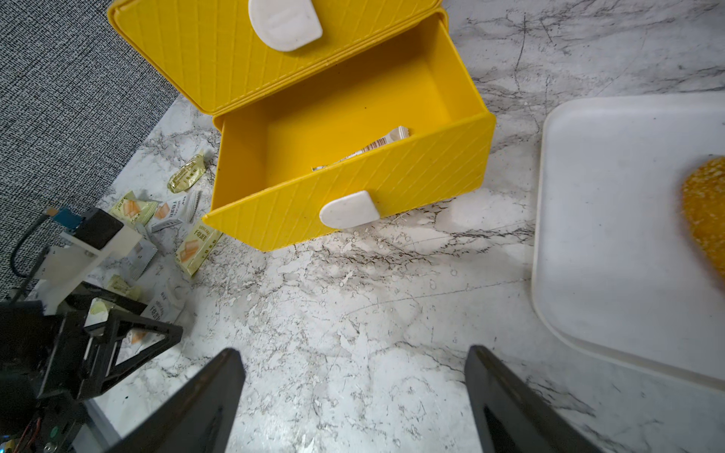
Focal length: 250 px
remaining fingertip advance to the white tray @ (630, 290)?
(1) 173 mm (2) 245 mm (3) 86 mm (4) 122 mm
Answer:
(3)
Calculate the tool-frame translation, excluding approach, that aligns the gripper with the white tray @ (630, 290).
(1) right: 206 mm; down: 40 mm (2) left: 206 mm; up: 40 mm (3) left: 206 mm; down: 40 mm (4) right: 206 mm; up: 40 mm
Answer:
(1)
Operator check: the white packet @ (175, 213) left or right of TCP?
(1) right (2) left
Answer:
(2)
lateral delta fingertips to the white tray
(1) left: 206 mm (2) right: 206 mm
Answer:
(2)
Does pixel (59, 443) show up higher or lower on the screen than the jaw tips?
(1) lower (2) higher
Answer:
(1)
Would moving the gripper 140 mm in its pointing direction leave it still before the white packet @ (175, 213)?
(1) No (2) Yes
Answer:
(2)
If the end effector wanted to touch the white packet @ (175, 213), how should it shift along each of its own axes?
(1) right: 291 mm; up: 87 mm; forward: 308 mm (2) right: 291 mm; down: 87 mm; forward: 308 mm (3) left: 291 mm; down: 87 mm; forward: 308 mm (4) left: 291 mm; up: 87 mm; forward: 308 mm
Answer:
(3)
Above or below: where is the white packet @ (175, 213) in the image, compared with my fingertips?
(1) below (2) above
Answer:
(2)
